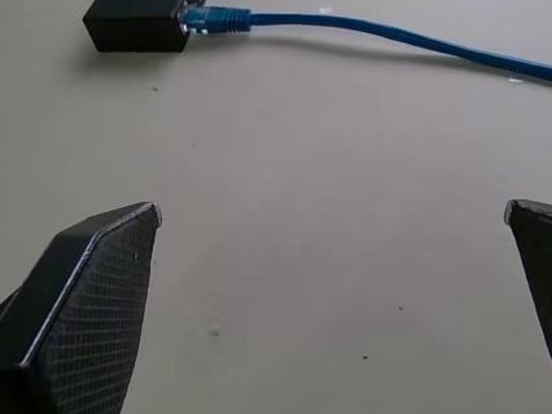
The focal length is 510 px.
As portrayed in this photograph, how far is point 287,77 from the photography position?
206 mm

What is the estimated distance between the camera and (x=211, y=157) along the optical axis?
7.38 inches

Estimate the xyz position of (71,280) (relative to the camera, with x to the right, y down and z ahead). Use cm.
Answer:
(-2.7, 1.0, 6.7)

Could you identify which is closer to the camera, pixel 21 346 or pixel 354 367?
pixel 21 346

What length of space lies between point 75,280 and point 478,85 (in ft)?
0.536

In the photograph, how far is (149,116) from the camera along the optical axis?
20.9 centimetres

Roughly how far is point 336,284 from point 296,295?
0.038 feet

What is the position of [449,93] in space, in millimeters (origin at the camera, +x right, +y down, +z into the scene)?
(64, -42, 184)

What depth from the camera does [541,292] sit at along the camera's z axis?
0.089 metres

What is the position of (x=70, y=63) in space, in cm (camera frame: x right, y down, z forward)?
(-9.7, -6.8, 24.0)

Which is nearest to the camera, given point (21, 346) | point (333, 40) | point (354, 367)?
point (21, 346)

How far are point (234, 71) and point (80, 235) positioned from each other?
15.3 centimetres

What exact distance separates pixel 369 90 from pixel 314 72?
0.084ft

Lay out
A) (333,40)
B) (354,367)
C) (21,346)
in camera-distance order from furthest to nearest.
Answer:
1. (333,40)
2. (354,367)
3. (21,346)

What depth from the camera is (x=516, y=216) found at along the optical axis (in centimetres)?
9.5

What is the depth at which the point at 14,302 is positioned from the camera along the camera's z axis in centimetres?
6.4

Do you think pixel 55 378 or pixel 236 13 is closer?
pixel 55 378

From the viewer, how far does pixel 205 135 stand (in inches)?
7.70

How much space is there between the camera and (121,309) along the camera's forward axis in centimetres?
8.0

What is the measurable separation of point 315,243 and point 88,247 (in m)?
0.089

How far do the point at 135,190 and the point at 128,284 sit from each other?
104 mm

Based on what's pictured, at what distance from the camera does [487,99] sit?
0.179 meters
